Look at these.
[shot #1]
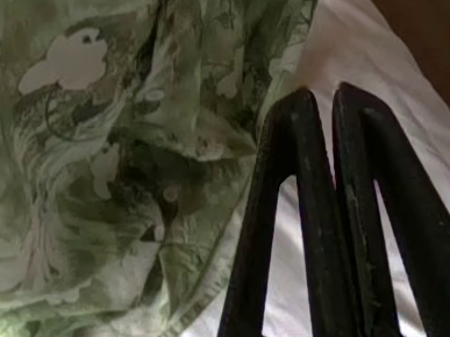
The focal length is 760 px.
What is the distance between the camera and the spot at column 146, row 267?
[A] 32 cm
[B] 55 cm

B

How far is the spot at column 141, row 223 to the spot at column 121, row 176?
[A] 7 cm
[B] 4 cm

B

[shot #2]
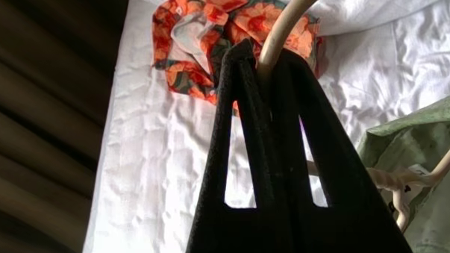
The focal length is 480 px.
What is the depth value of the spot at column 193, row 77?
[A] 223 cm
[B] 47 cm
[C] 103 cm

C

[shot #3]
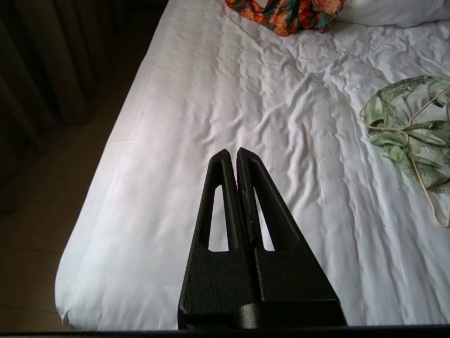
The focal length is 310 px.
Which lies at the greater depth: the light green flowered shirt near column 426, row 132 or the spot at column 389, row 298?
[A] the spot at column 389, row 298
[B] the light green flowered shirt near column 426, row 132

B

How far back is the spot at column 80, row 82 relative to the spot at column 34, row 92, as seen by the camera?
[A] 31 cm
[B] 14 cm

A

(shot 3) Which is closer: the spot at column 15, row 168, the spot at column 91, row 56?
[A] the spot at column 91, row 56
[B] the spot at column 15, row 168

B

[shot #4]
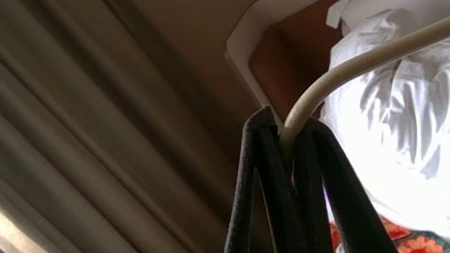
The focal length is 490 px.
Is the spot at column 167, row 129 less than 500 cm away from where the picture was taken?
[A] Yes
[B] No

A

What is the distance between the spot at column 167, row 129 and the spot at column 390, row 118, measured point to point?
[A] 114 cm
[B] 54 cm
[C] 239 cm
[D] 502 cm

A

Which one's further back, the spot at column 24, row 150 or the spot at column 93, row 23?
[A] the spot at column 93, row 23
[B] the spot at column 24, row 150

A

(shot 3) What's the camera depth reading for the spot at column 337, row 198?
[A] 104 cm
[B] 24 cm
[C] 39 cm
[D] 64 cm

D

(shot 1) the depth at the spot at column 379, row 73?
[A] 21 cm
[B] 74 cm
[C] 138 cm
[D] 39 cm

B

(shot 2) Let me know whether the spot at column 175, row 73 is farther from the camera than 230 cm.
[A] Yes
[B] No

B

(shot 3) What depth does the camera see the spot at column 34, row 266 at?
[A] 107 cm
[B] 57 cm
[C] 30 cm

A

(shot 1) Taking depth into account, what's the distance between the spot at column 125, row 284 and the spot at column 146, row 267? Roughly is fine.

2 cm

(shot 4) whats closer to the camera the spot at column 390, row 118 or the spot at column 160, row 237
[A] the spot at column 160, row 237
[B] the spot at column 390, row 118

B

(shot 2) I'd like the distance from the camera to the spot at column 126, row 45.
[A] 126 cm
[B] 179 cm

A

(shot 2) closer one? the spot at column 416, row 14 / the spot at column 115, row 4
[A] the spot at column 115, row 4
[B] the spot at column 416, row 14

B

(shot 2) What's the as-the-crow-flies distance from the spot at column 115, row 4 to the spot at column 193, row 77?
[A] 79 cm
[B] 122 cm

B

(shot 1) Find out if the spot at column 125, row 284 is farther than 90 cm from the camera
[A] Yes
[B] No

B

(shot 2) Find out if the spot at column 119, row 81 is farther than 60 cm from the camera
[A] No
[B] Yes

B

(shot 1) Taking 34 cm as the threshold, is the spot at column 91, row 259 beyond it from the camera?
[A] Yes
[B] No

A

